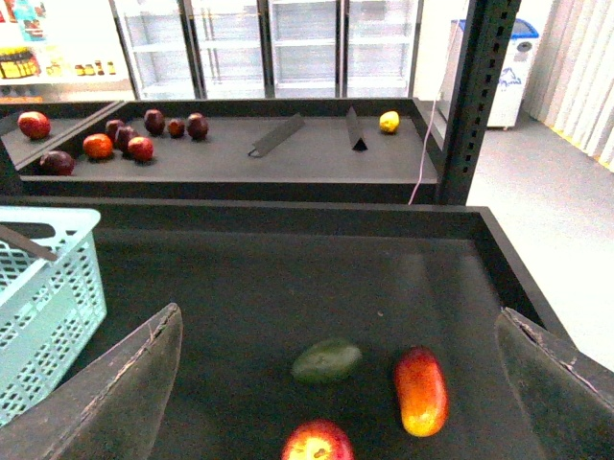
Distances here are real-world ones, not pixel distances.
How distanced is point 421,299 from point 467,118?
341 millimetres

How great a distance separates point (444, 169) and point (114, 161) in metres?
0.99

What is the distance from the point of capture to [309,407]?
49.0 cm

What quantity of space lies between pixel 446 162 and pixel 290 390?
543 millimetres

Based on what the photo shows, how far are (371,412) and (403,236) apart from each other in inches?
16.34

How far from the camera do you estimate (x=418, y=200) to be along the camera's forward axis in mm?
884

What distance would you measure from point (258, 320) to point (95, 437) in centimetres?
56.6

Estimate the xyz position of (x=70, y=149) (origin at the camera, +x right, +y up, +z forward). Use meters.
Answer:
(-0.765, 0.274, 1.223)

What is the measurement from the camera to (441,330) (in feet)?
1.97

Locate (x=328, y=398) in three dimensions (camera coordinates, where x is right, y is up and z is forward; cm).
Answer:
(2.8, -21.5, 50.1)

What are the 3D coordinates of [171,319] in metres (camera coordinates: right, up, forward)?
(-0.032, -0.020, 0.091)

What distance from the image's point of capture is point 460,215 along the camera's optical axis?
775 millimetres

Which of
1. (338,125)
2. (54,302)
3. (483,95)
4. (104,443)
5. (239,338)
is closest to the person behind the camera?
(104,443)

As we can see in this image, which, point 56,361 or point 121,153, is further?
point 121,153

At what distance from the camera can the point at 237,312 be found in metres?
0.64

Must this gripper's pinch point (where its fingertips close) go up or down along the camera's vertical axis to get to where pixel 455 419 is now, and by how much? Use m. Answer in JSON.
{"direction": "down", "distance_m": 0.208}

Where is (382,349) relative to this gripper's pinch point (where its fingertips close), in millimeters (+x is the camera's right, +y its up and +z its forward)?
(104, -148, 467)

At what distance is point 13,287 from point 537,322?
2.202ft

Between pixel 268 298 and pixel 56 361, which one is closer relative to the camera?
pixel 56 361

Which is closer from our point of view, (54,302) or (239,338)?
(54,302)

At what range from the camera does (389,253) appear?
77.3cm

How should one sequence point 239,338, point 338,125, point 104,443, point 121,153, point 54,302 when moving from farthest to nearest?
1. point 338,125
2. point 121,153
3. point 239,338
4. point 54,302
5. point 104,443

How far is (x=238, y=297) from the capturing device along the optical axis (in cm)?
66.7

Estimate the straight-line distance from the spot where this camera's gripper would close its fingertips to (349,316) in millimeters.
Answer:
540

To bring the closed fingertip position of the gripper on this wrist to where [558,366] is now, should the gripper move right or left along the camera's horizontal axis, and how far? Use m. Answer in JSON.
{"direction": "right", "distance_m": 0.043}

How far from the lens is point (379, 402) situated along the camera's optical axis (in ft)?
1.62

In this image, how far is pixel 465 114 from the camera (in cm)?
69.9
